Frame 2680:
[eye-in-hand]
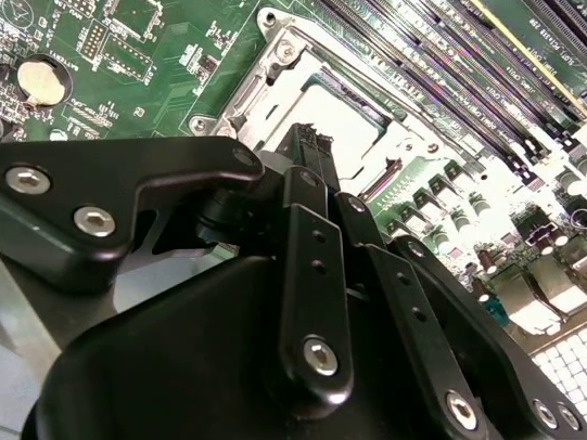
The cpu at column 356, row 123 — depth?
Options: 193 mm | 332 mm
193 mm
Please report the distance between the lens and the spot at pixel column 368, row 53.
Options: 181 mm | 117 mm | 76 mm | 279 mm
181 mm
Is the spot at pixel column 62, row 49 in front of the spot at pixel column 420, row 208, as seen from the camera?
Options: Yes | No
Yes
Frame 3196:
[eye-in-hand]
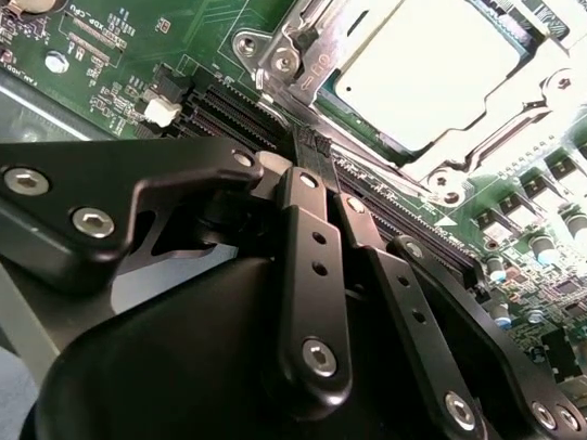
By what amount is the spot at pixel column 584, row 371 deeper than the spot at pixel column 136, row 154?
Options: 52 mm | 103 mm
103 mm
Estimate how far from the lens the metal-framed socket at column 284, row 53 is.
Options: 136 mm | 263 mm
136 mm
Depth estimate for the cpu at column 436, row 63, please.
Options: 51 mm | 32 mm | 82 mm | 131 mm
131 mm
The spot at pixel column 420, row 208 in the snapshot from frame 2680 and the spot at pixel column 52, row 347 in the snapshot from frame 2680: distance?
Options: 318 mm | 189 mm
189 mm
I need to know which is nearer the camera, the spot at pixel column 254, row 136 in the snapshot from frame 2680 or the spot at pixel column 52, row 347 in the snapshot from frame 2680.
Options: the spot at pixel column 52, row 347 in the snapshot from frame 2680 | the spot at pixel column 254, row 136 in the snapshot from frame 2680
the spot at pixel column 52, row 347 in the snapshot from frame 2680
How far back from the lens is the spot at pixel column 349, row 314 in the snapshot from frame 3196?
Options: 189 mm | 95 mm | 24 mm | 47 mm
95 mm
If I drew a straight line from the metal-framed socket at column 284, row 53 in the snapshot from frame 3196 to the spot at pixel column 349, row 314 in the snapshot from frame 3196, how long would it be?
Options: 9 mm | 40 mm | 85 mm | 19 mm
85 mm
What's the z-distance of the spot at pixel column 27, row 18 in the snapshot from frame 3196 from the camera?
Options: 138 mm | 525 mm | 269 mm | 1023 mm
138 mm
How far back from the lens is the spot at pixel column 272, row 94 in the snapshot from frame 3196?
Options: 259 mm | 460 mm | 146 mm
146 mm
